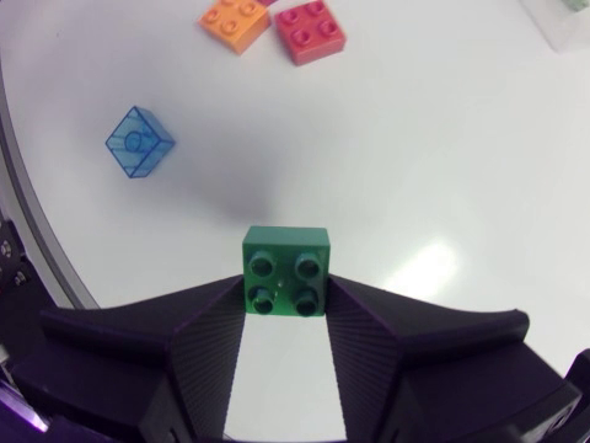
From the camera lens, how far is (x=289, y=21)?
12.5 centimetres

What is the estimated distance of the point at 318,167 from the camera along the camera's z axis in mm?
160

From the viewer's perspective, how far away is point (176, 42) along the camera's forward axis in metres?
0.149

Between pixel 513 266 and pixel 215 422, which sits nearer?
pixel 215 422

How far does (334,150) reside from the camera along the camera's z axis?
0.158m

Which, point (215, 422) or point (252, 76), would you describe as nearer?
point (215, 422)

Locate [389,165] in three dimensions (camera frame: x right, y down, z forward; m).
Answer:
(0.056, -0.033, 0.158)

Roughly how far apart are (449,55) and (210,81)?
160mm

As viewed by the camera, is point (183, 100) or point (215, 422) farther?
point (183, 100)

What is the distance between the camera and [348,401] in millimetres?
70

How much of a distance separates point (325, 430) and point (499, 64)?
0.330 metres

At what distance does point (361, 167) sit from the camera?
0.159m

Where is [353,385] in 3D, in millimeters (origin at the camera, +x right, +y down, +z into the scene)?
(16, 46, 67)

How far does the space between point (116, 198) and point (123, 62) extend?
102 mm

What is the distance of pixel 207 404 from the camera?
0.056m

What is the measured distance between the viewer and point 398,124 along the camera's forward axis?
15.4cm

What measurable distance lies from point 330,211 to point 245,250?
3.14 inches

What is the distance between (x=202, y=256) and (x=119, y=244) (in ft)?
0.221

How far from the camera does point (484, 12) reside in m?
0.133

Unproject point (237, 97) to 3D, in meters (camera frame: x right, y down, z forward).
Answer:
(-0.034, -0.074, 0.155)
